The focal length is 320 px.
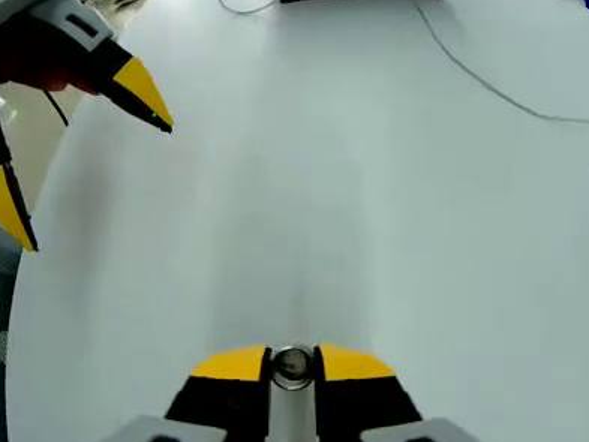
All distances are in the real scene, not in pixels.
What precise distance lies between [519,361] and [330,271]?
0.475 feet

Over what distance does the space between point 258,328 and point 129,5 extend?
8.922 feet

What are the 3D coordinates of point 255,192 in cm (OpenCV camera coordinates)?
(-2.7, -1.9, 21.4)

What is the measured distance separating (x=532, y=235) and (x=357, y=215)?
0.138 metres

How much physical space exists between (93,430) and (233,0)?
47.3cm

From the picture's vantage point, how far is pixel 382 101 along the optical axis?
0.241 m

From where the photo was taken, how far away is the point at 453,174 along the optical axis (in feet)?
0.688

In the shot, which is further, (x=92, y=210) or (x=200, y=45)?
(x=200, y=45)

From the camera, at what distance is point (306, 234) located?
7.87 inches

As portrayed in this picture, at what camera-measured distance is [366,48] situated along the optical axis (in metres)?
0.271

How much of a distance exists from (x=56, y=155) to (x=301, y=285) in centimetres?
27.3

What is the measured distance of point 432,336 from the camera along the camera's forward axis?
16.8cm

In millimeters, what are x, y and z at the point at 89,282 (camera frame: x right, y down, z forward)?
(-151, 48, 194)

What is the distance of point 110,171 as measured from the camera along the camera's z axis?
23.2cm

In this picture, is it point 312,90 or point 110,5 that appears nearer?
point 312,90

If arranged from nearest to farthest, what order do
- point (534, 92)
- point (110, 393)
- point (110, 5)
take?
point (110, 393) < point (534, 92) < point (110, 5)

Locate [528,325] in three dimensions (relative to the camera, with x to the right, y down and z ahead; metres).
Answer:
(0.157, 0.074, 0.161)

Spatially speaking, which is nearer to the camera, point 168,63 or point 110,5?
point 168,63

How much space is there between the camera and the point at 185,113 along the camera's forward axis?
0.250 metres

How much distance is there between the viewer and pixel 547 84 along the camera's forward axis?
24.5cm

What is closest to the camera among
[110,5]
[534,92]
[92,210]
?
[92,210]

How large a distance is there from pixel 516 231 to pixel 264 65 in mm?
257

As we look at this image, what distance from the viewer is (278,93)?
25.1 cm
